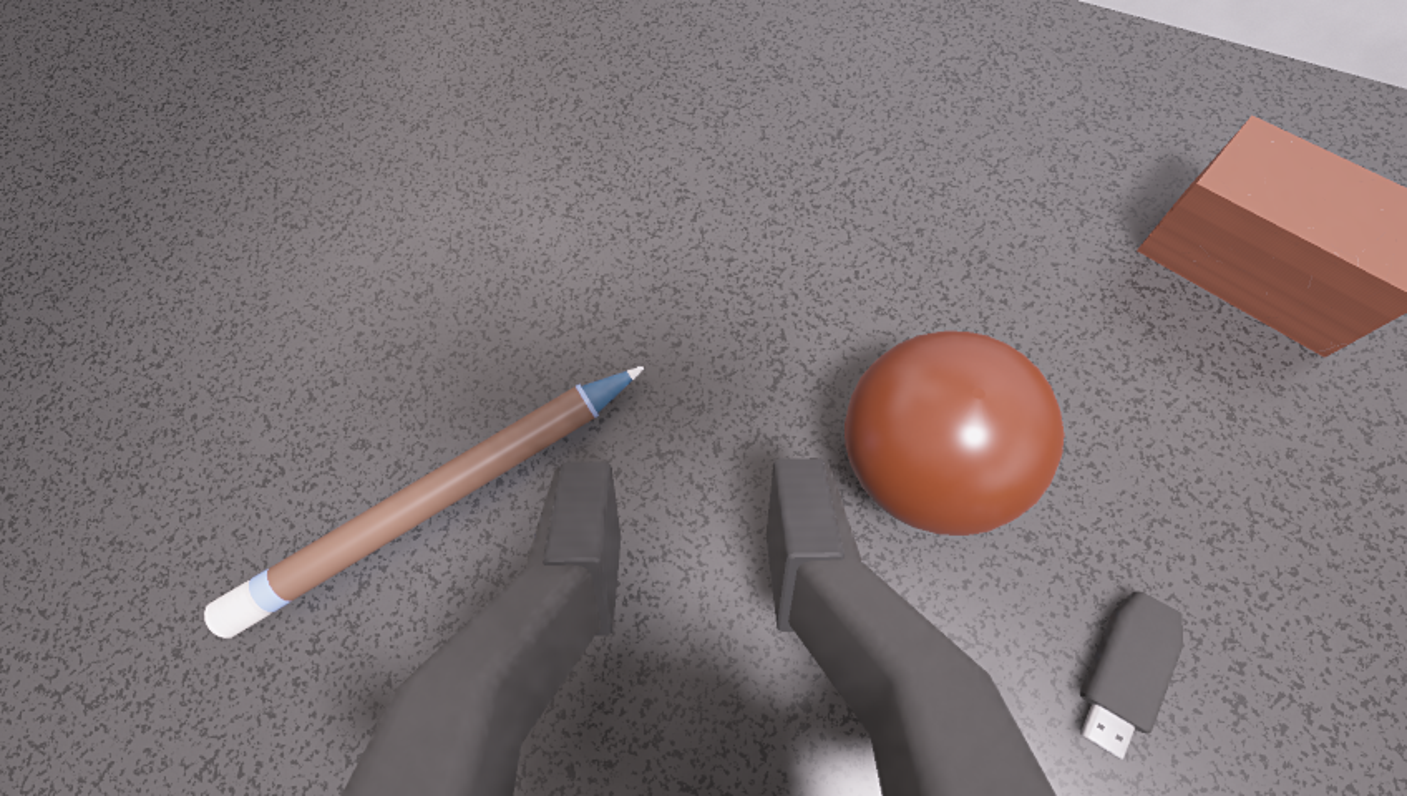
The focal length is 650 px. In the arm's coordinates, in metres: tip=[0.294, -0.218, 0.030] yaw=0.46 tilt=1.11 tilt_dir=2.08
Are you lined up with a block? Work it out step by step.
Block: pixel (1291, 237)
Going straight down, the gripper lands at: (703, 523)
Offset right in the image: about 0.134 m
Offset up in the image: about 0.053 m
Image right, in the arm's axes = (cos(yaw), sin(yaw)) = (cos(0.46), sin(0.46)) = (0.896, 0.444)
Image up, in the arm's axes = (-sin(yaw), cos(yaw)) = (-0.444, 0.896)
Move = offset right * image right + offset up * image up = 0.134 * (0.896, 0.444) + 0.053 * (-0.444, 0.896) = (0.097, 0.107) m
New position = tip + move = (0.294, -0.218) + (0.097, 0.107) = (0.391, -0.111) m
Distance to move = sqrt(0.097^2 + 0.107^2) = 0.144 m
Lined up (within 0.02 m)? 0.144 >= 0.02, so no
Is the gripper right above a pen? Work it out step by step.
Pen: pixel (410, 506)
Going straight down, the gripper lands at: (703, 523)
Offset right in the image: about -0.069 m
Offset up in the image: about 0.005 m
Image right, in the arm's axes = (cos(yaw), sin(yaw)) = (cos(0.46), sin(0.46)) = (0.896, 0.444)
Image up, in the arm's axes = (-sin(yaw), cos(yaw)) = (-0.444, 0.896)
Move = offset right * image right + offset up * image up = -0.069 * (0.896, 0.444) + 0.005 * (-0.444, 0.896) = (-0.064, -0.026) m
New position = tip + move = (0.294, -0.218) + (-0.064, -0.026) = (0.230, -0.244) m
Distance to move = sqrt((-0.064)^2 + (-0.026)^2) = 0.069 m
Lined up (within 0.02 m)? 0.069 >= 0.02, so no
